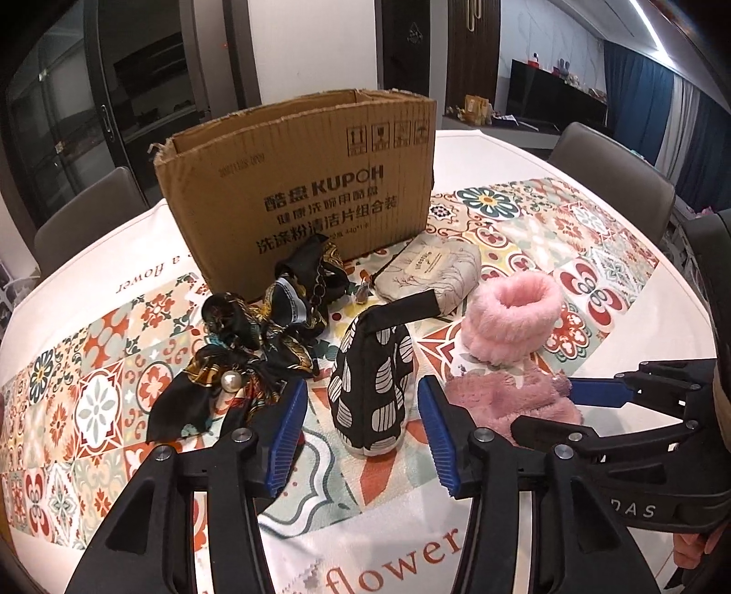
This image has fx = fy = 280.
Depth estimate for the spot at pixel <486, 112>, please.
Somewhere near 184 cm.
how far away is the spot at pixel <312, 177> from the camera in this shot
19 cm, roughly.
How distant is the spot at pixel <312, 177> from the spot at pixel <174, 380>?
I get 18 cm.
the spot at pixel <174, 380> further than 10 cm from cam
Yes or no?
yes
